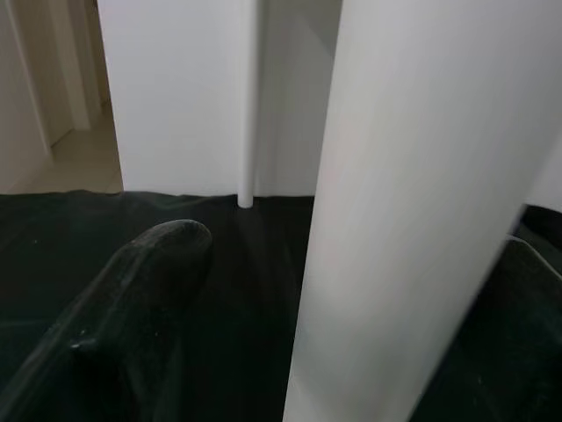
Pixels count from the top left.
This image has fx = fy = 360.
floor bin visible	N.
